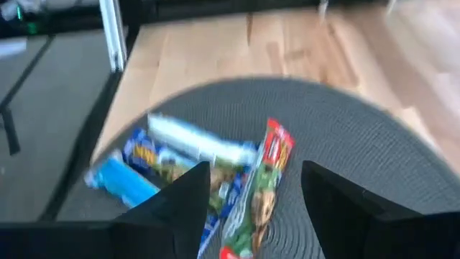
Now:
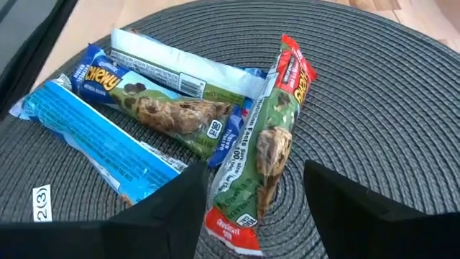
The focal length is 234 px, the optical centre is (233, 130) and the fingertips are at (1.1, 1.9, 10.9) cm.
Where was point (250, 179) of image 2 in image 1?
[247, 226]
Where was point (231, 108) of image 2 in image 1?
[234, 175]
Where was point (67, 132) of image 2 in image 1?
[124, 194]
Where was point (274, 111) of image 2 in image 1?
[262, 178]
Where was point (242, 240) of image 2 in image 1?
out of view
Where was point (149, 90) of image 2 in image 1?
[177, 161]
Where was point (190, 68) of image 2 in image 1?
[204, 145]
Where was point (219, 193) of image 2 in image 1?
[228, 237]
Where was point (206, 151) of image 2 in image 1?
[218, 205]
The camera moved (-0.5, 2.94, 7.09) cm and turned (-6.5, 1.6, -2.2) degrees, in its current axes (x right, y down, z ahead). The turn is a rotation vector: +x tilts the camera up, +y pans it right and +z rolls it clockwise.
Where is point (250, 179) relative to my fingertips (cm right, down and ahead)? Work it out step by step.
Match in image 1: (247, 226)
Lens distortion: small, but there's too little parallax to triangulate reliably
Estimated depth ≈ 11.2 cm
Right of the camera = (x - centre x) · depth / focal length = (250 - 233) · 11.2 / 234 = 0.8 cm
Down from the camera = (y - centre y) · depth / focal length = (179 - 130) · 11.2 / 234 = 2.3 cm
Offset = (right, down, depth) - fingertips = (0.8, 2.3, 11.2) - (1.1, 1.9, 10.9) = (-0.3, 0.4, 0.3) cm
Between the fingers? yes
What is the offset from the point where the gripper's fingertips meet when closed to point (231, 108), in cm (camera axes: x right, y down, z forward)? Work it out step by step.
Match in image 1: (234, 175)
Lens distortion: small
Without the rotation = (234, 175) rotated by (6.5, -1.6, 2.2) degrees = (226, 148)
Parallax in y = 148 - 108 = 40 px
Pixels from centre = 148 - 130 = 18 px
Depth = (focal length · move down - pixels from centre · move ahead) / parallax = (234 · 2.94 - 18 · 7.09) / 40 = (687.96 - 127.62) / 40 = 560.34 / 40 = 14.0 cm
Right of the camera = (x - centre x) · depth / focal length = (231 - 233) · 14.0 / 234 = -0.1 cm
Down from the camera = (y - centre y) · depth / focal length = (108 - 130) · 14.0 / 234 = -1.3 cm
Offset = (right, down, depth) - fingertips = (-0.1, -1.3, 14.0) - (1.1, 1.9, 10.9) = (-1.2, -3.2, 3.1) cm
Between the fingers? no
